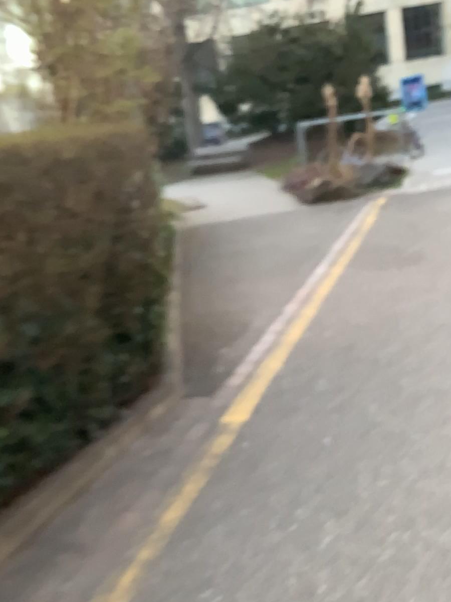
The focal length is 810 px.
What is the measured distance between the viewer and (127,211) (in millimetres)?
4180

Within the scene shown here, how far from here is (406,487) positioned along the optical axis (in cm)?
305

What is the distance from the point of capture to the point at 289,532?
2.85 meters

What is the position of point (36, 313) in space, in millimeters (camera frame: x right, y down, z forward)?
(-782, 53, 3382)

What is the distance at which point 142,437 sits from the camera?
4048 millimetres

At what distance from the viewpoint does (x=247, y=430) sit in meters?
3.92

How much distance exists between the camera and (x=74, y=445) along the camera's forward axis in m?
3.74

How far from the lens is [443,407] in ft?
12.4

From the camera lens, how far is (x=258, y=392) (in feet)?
14.5

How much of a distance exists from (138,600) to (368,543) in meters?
0.78

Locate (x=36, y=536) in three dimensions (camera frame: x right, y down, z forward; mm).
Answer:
(-736, 915, 3122)

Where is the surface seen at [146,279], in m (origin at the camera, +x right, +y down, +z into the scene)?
(-0.43, -0.11, 4.46)

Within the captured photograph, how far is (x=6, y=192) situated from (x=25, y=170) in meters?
0.16

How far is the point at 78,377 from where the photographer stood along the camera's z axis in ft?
12.2
